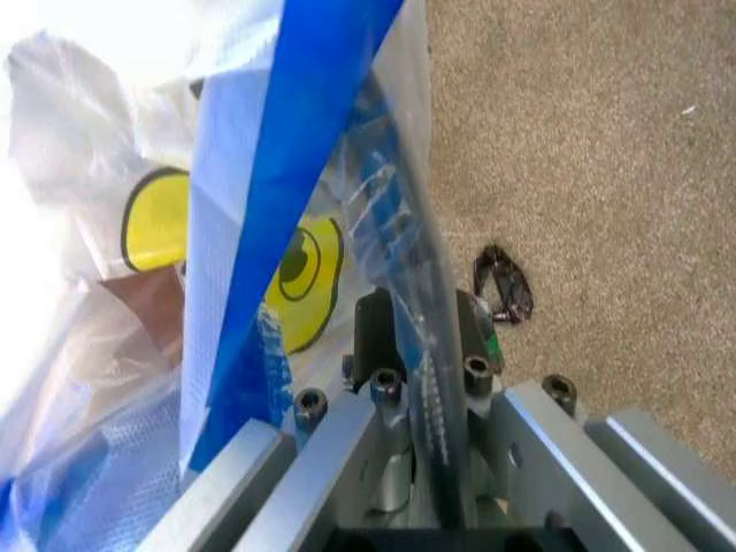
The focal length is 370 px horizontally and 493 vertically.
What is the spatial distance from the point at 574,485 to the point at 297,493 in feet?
0.16

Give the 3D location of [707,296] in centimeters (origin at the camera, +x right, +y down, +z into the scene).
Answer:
(26.5, 0.8, 28.4)

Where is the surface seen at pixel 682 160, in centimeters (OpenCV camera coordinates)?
(25.3, -7.2, 29.2)

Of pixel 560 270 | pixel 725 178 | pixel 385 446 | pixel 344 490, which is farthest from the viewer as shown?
pixel 560 270

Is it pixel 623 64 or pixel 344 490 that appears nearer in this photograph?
pixel 344 490

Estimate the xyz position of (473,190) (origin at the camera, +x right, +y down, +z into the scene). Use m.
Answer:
(0.117, -0.073, 0.399)

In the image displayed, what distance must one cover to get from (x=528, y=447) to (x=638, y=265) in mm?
311

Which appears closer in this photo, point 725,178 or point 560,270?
point 725,178

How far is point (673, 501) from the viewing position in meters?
0.06

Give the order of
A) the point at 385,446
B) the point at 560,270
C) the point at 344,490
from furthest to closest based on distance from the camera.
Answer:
the point at 560,270 > the point at 385,446 > the point at 344,490

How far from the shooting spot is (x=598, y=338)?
0.33 meters

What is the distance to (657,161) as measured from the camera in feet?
0.99

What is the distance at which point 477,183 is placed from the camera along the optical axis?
0.40m

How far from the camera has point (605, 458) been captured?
67 millimetres

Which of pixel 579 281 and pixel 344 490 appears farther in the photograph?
pixel 579 281

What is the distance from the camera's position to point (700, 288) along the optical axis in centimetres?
28.6

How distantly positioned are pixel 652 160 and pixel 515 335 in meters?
0.16

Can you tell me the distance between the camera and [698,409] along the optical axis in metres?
0.29

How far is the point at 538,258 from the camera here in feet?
1.18

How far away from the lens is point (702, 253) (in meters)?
0.29

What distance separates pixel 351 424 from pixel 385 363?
2.5 centimetres

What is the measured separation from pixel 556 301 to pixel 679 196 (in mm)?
112

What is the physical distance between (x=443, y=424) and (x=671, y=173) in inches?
12.61
